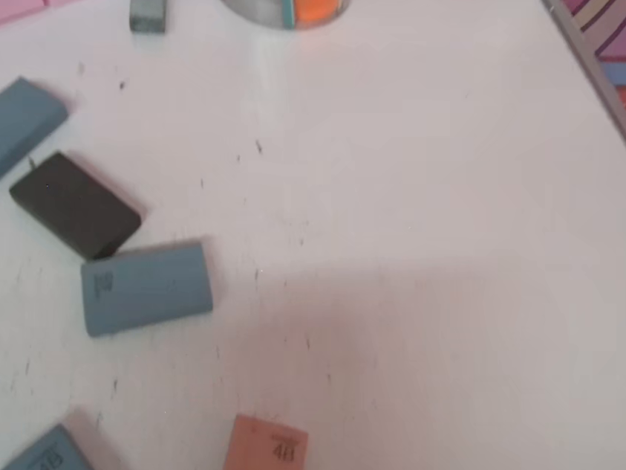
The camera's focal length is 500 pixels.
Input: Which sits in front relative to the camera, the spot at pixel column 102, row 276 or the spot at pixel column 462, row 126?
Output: The spot at pixel column 102, row 276.
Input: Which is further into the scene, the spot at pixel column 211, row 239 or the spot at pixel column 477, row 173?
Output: The spot at pixel column 477, row 173.
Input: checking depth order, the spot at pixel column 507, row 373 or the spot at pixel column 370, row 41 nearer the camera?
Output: The spot at pixel column 507, row 373.
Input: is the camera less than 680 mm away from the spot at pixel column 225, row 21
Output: Yes.
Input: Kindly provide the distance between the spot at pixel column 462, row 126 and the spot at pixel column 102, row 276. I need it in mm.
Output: 197 mm.
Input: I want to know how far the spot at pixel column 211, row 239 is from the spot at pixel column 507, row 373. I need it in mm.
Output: 136 mm.
